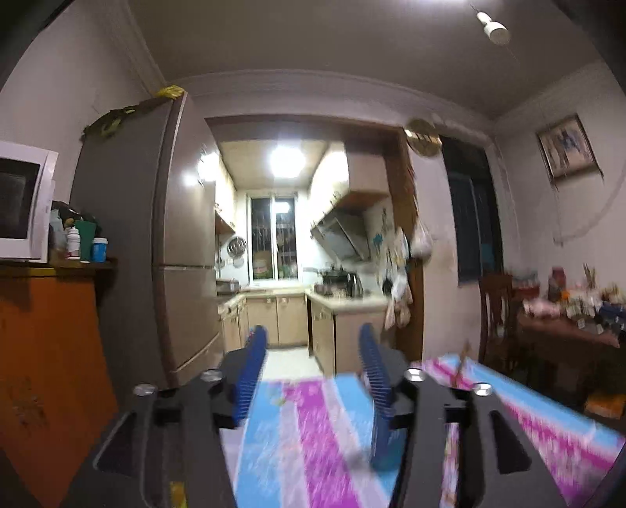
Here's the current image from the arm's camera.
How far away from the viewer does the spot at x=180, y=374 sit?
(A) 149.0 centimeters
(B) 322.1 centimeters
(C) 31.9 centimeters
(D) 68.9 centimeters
D
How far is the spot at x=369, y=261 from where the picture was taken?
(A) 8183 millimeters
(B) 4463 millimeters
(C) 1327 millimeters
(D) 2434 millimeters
D
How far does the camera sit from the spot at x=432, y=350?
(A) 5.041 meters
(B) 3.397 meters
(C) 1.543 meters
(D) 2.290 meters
C
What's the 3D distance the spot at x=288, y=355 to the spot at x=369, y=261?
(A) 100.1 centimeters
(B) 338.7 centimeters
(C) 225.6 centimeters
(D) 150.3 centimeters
D
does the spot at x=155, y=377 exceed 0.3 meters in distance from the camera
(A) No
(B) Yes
B
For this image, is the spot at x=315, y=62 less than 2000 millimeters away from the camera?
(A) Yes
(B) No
A
